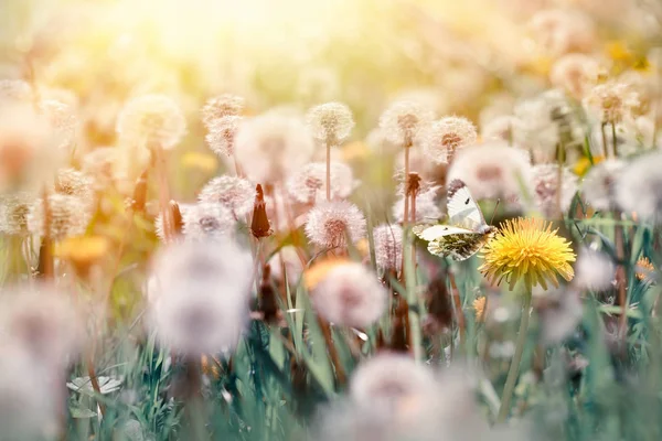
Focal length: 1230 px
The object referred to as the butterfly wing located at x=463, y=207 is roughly 1 inch long.
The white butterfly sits 22 inches from the camera.
